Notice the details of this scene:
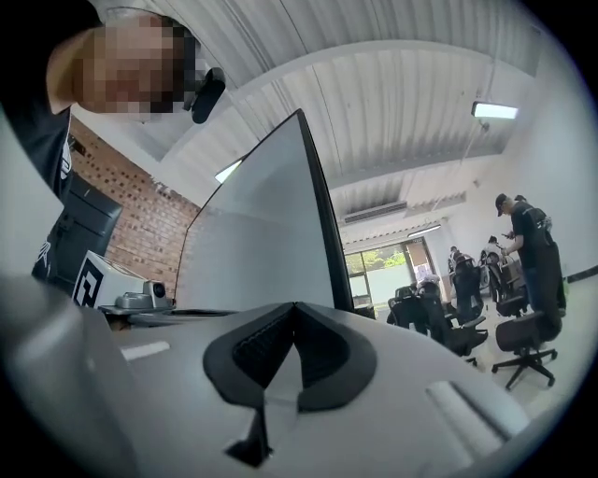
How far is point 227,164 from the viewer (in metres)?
1.586

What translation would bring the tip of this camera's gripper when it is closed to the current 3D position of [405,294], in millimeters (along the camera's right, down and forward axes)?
(1161, 594, 1168)

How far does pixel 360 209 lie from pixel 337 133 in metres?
1.703

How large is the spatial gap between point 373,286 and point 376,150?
354.6 cm

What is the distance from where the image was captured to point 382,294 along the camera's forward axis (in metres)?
3.510

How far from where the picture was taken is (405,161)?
1.604 metres

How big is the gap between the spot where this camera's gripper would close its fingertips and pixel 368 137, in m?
1.948

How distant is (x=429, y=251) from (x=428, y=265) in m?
0.395

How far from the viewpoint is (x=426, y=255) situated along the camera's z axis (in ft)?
10.470

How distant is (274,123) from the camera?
121.3 cm

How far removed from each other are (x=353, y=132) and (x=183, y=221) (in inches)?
88.29

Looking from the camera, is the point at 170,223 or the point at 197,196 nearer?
the point at 170,223

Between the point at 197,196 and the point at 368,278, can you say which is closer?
the point at 197,196

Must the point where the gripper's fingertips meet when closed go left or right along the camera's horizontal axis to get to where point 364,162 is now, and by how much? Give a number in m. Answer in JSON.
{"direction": "right", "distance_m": 0.903}

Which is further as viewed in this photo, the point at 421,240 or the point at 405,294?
the point at 421,240

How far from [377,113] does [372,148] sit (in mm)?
471

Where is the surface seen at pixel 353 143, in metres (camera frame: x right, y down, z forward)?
(0.645, -1.114, 1.459)

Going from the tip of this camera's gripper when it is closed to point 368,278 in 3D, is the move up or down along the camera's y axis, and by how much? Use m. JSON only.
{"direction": "down", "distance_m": 1.209}

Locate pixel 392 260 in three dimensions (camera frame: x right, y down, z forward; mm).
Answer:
(2682, 727, 3616)

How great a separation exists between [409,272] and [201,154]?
16.979 ft

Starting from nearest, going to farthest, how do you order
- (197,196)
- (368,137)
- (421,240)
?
(368,137) < (197,196) < (421,240)

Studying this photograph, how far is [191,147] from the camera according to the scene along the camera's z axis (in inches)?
49.68

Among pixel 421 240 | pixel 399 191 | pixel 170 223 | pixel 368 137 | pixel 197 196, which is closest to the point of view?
pixel 170 223

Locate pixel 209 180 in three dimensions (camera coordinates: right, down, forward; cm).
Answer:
(-130.2, -79.8, 176.0)

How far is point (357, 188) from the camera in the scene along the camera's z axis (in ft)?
7.071

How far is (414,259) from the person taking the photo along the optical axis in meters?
3.335

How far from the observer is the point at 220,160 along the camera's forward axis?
1503 millimetres
